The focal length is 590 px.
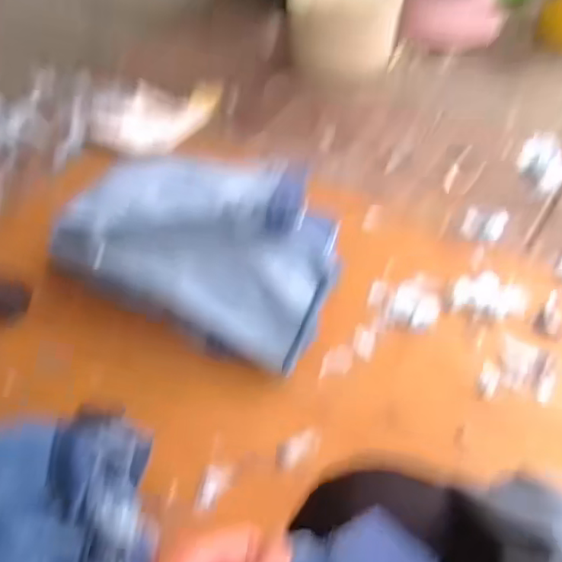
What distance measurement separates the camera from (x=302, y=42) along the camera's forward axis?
155.0cm

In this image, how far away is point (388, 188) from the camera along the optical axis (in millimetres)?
1255

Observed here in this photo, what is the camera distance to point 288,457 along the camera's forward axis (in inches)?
32.94

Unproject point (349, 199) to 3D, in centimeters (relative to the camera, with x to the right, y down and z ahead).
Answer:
(13.7, -16.3, 119.0)

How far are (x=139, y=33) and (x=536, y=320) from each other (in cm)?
162.5

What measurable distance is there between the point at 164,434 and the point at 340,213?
538 mm

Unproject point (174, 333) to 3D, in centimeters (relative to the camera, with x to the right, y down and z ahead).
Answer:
(-18.4, 9.1, 101.6)

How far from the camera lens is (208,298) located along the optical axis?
935 millimetres

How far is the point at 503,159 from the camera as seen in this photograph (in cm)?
129.2

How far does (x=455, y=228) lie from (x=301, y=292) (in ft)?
1.29

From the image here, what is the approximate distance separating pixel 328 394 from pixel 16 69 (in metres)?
1.61

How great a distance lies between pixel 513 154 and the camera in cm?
129.9

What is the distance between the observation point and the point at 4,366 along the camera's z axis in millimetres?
1021

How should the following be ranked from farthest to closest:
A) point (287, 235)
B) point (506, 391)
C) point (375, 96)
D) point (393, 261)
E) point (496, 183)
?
1. point (375, 96)
2. point (496, 183)
3. point (393, 261)
4. point (287, 235)
5. point (506, 391)

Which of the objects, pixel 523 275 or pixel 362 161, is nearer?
pixel 523 275

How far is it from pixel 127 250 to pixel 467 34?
1.29m

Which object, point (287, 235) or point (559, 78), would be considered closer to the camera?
point (287, 235)

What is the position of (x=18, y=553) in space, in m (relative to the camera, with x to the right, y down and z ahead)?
(-0.295, 0.306, 0.663)

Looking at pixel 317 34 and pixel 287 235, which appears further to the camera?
pixel 317 34

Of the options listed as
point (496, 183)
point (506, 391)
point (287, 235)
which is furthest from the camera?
point (496, 183)

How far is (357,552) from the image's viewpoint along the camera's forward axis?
12.61 inches

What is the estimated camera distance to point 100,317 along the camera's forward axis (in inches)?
41.45

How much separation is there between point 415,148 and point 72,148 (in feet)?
2.76
